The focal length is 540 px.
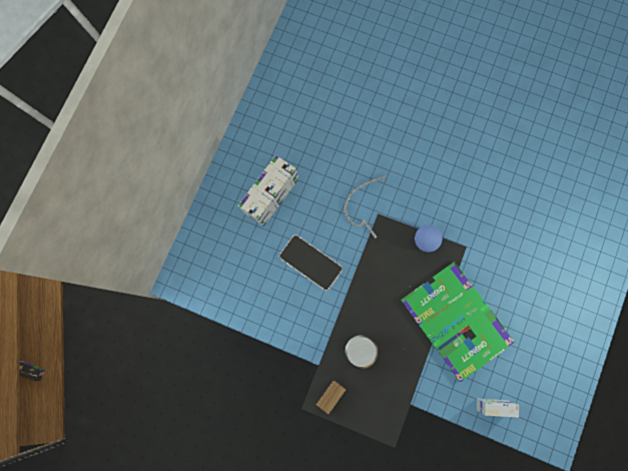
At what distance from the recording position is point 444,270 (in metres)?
1.333

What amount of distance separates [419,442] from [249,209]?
3.804 feet

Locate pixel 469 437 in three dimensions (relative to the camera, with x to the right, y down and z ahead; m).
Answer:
(0.563, 0.733, 1.940)

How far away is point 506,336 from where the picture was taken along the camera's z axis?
1.292 m

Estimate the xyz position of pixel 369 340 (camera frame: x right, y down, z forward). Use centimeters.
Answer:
(12.5, 23.7, 122.2)

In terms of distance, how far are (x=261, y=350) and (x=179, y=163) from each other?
0.994m

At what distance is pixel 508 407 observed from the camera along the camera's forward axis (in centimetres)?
119.4

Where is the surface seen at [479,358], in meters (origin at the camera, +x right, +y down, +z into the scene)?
(0.399, 0.296, 1.288)

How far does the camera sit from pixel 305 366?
2.032 metres

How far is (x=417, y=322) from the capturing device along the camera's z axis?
4.353 feet

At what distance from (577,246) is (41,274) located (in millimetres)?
1190

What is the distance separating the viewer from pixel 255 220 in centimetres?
140.3

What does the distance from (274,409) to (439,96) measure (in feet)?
4.141

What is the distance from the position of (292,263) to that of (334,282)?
0.376ft

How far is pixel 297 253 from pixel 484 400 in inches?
22.46

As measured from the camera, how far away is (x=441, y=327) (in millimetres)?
1309

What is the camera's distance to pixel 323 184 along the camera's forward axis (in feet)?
4.636

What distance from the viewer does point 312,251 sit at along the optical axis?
1375 millimetres
